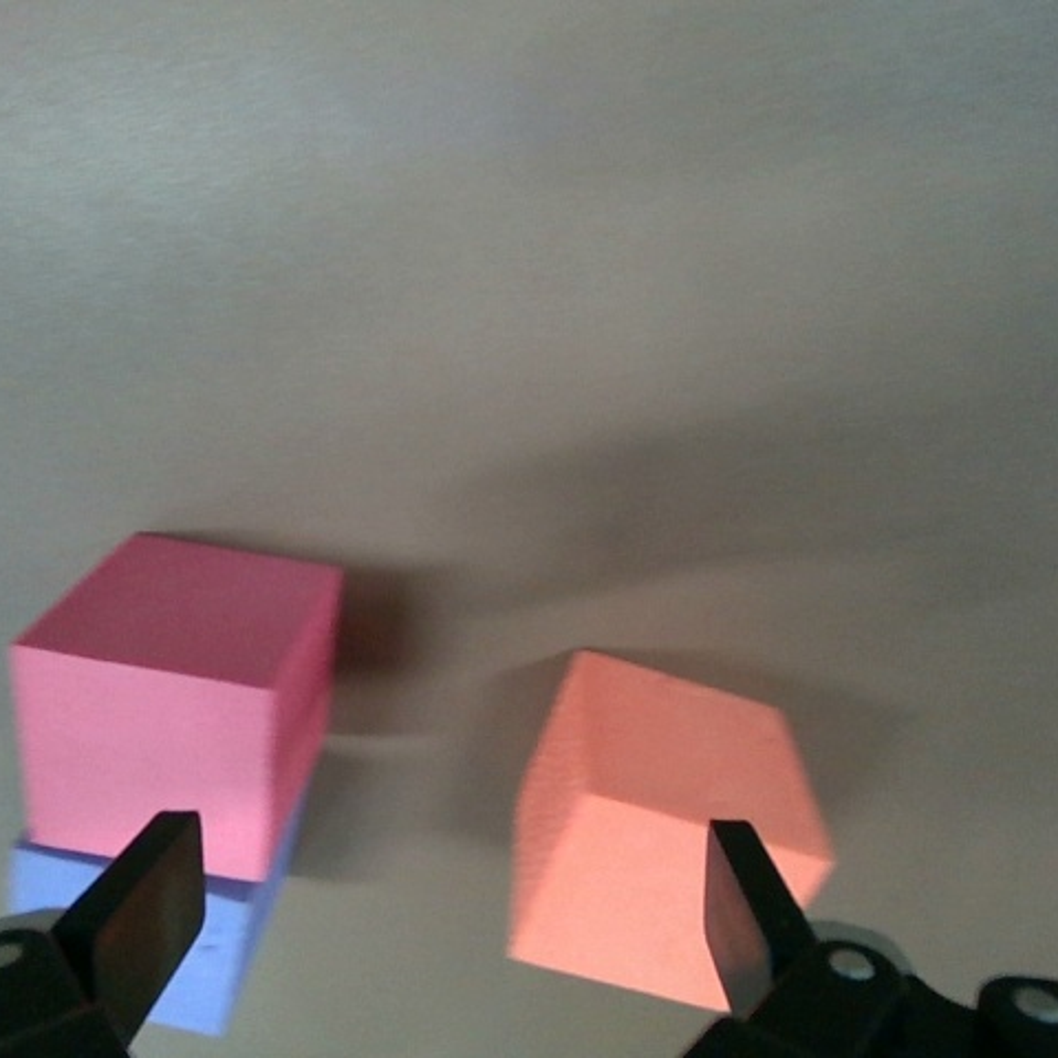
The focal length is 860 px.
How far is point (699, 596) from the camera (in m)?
0.24
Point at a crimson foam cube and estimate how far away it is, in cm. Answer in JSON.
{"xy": [173, 688], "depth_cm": 18.9}
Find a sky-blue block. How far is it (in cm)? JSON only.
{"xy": [45, 876], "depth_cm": 21.7}
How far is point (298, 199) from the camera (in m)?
0.20
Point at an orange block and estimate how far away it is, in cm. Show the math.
Pixel: (646, 754)
Edge pixels: (629, 985), (717, 690)
Apparent size = √((717 - 629)² + (985 - 690)²) = 308 px
True size ≈ 8.2 cm
Distance from the camera = focal length × true size / apparent size = 860 × 8.2 / 308 = 22.9 cm
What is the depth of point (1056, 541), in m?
0.22
